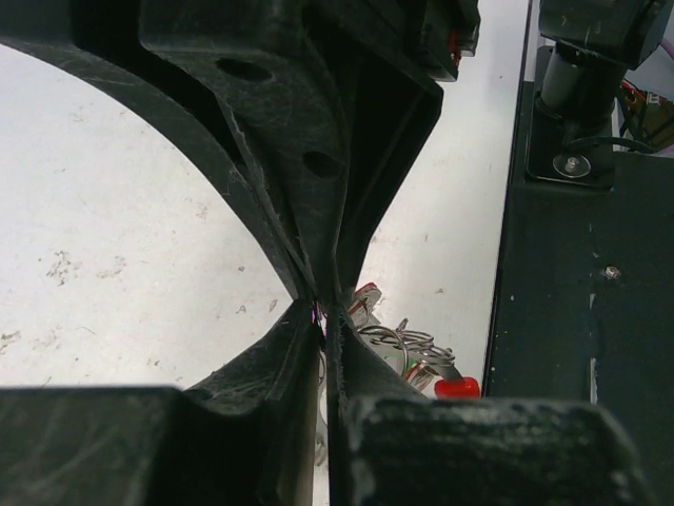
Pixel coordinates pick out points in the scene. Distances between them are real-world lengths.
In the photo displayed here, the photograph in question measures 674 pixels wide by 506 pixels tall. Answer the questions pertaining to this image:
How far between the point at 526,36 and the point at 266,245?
0.513m

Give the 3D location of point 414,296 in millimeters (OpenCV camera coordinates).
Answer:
(57, 32, 338)

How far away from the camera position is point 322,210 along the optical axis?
10.8 cm

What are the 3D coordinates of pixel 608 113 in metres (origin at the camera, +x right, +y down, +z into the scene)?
(0.242, -0.124, 0.404)

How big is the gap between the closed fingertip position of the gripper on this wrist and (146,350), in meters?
0.233

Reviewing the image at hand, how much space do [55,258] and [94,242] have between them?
1.37 inches

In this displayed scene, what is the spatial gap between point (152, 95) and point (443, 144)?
378mm

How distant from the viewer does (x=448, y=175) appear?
1.328ft

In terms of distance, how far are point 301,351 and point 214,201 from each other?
0.334 metres

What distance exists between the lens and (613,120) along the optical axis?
42.8 centimetres

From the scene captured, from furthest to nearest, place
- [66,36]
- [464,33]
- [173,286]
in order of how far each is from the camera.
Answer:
[173,286] > [464,33] > [66,36]

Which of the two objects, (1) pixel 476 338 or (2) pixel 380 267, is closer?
(1) pixel 476 338

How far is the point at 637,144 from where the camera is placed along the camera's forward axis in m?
0.390

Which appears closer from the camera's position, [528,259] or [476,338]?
[476,338]

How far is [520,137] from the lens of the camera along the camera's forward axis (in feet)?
1.385

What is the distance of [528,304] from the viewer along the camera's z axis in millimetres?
325

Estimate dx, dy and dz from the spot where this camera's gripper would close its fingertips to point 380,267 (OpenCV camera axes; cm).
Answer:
(3.9, -0.8, 20.6)

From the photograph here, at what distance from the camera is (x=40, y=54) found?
0.235 ft

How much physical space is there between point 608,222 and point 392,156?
0.985 ft

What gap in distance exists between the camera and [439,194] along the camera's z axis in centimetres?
39.3

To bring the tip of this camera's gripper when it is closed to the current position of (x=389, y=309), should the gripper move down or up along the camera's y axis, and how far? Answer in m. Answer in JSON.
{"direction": "down", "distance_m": 0.022}

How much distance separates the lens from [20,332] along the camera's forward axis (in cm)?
35.2

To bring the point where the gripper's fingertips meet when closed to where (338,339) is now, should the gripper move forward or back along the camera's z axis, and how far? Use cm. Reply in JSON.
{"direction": "back", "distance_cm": 4.3}

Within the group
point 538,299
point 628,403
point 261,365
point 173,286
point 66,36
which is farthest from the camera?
point 173,286

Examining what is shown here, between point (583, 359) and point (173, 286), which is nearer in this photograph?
point (583, 359)

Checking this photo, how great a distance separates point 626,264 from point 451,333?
14.3cm

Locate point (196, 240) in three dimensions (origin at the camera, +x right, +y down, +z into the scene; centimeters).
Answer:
(-12.0, -1.0, 38.8)
